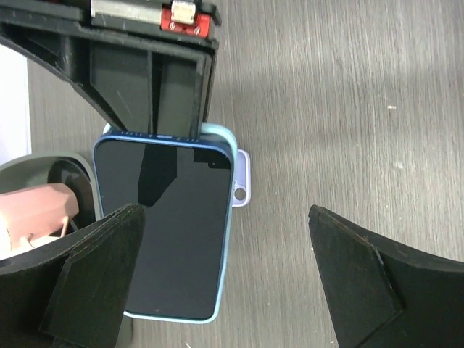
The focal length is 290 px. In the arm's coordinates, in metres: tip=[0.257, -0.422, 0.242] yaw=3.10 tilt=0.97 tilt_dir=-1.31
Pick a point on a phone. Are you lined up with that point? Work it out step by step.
Phone: at (179, 177)
Going straight down, the gripper lands at: (229, 209)
Error right in the image ≈ -0.021 m
Error up in the image ≈ 0.017 m
Image right, in the arm's axes = (cos(yaw), sin(yaw)) = (cos(3.10), sin(3.10)) = (-0.999, 0.042)
Image up, in the arm's axes = (-sin(yaw), cos(yaw)) = (-0.042, -0.999)
Move = error right × image right + error up × image up = -0.021 × (-0.999, 0.042) + 0.017 × (-0.042, -0.999) = (0.020, -0.018) m
Goal = tip + move = (0.257, -0.422) + (0.020, -0.018) = (0.277, -0.440) m
Distance to move = √(0.020² + (-0.018)²) = 0.027 m
Lined up (within 0.02 m)? 0.027 ≥ 0.02, so no
